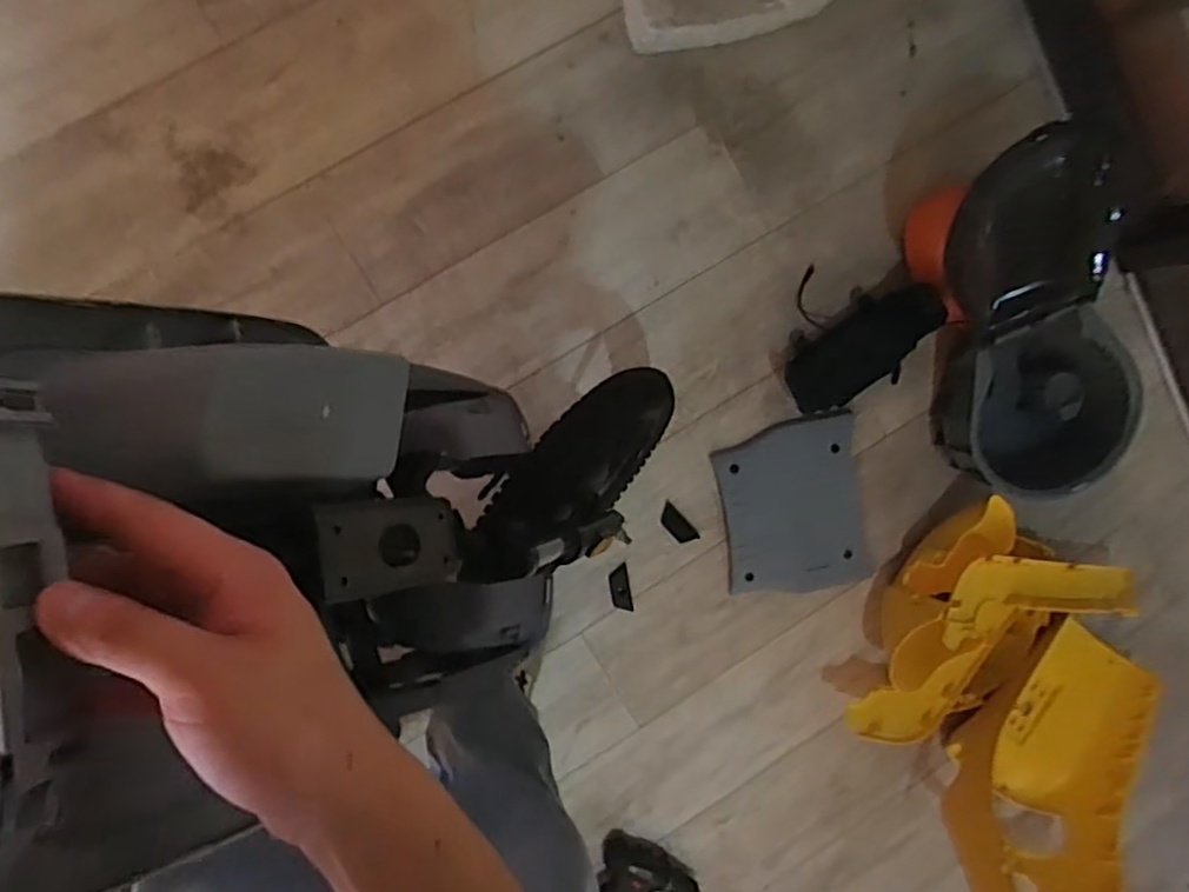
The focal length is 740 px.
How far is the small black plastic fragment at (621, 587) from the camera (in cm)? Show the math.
Opposite edges: (620, 563), (628, 612)
True size: about 8.3 cm
Size in the image = sqrt((628 - 620)^2 + (612 - 563)^2) = 50 px
Depth = focal length * true size / size in the image = 740 * 8.3 / 50 = 122.8 cm
